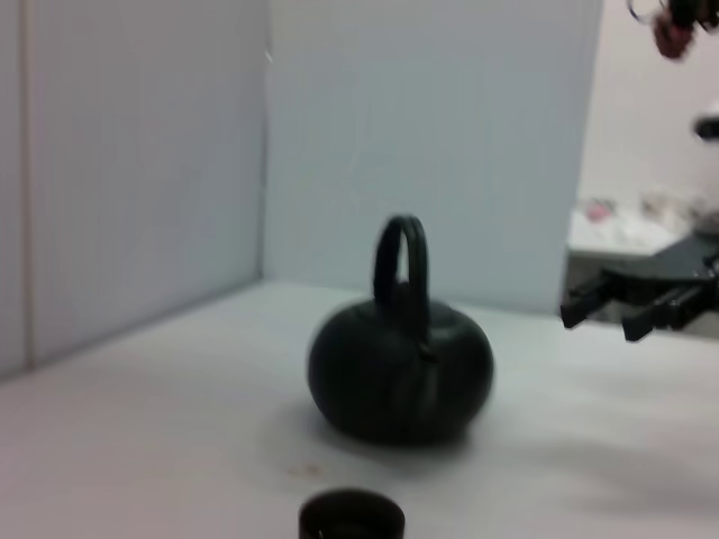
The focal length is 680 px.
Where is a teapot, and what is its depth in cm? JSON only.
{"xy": [401, 368], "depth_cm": 42.3}
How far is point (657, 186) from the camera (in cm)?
239.1
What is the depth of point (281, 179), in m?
0.914
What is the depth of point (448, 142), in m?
0.837
